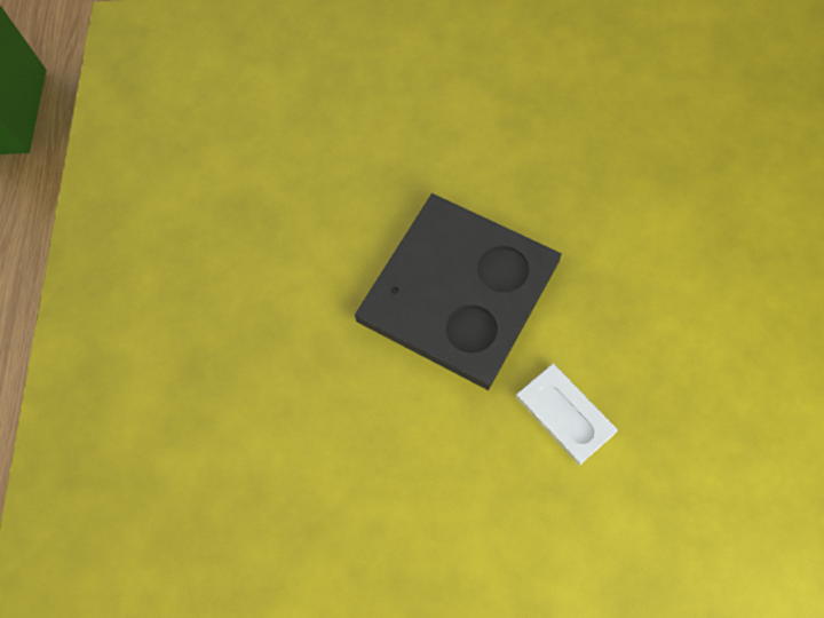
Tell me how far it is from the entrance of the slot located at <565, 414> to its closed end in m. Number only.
0.004
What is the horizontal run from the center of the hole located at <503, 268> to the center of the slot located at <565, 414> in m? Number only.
0.132
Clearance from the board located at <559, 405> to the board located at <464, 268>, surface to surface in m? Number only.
0.022
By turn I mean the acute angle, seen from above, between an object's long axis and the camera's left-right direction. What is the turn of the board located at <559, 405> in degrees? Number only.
50
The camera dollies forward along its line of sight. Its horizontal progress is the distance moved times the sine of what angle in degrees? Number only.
23
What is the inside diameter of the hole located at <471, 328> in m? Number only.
0.043
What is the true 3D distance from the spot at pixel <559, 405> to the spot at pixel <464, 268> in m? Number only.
0.139
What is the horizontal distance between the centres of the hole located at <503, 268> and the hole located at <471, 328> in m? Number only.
0.060
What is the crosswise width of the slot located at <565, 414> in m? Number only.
0.020
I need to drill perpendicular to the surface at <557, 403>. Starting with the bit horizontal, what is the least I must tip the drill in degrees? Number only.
89
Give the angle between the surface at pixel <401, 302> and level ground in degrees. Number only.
0
